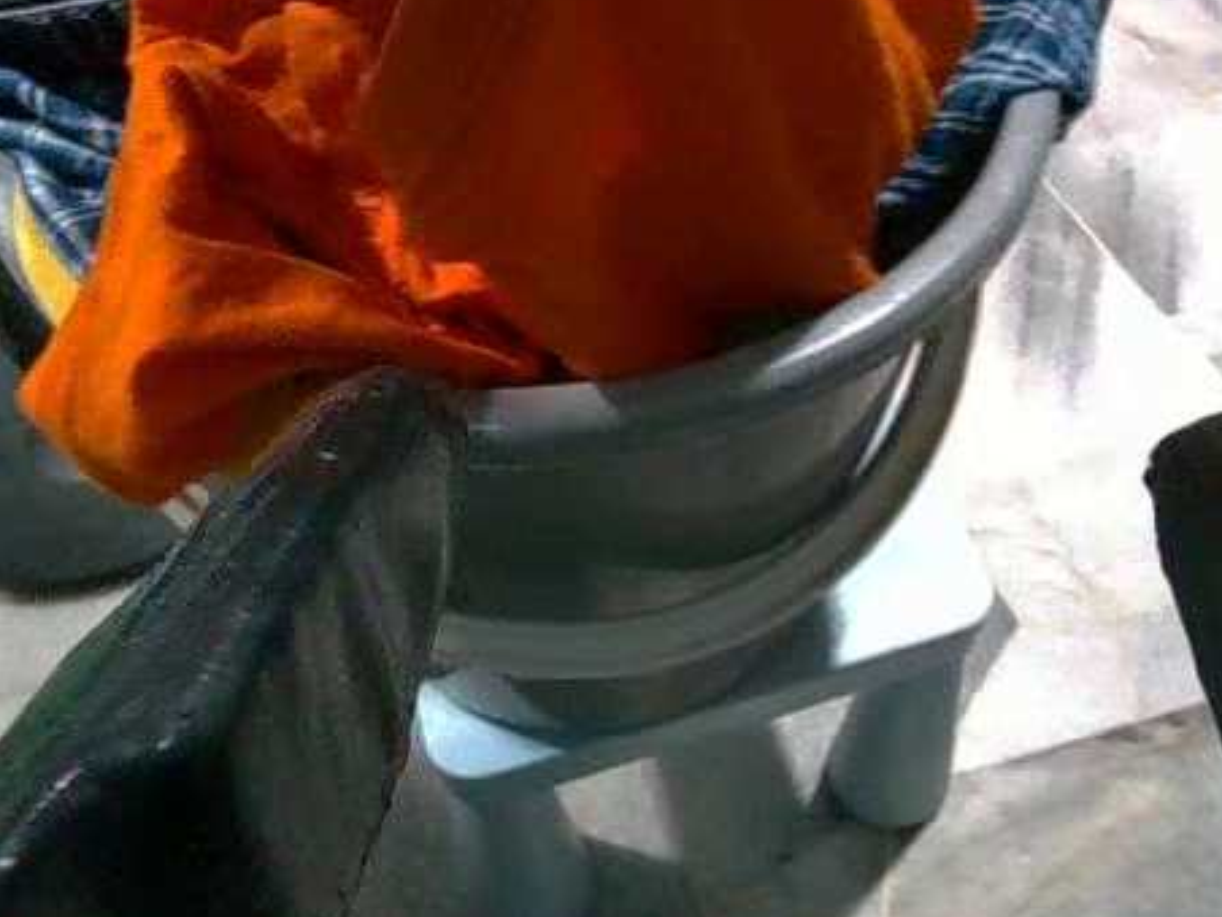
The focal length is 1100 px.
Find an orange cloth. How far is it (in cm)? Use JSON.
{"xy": [682, 6], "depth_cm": 19.5}
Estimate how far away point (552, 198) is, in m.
0.216
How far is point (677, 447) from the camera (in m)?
0.251
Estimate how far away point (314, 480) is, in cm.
7.5
